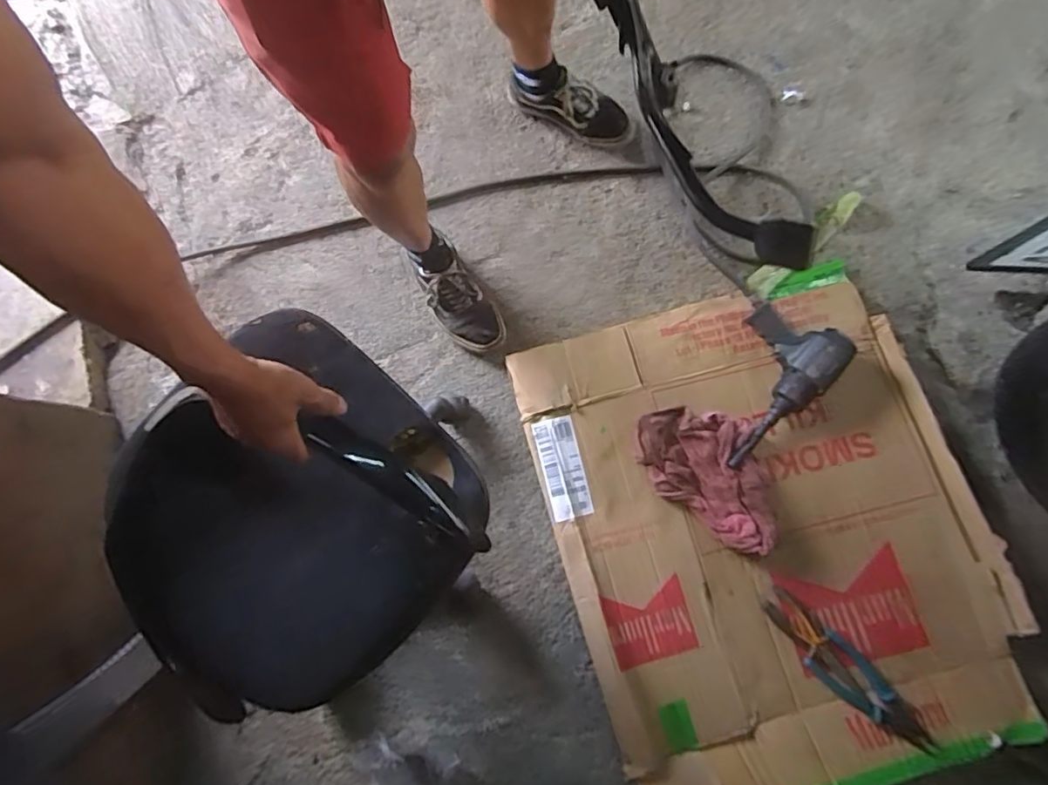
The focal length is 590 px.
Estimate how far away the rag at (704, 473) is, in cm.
103.9
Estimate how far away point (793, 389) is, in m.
1.039
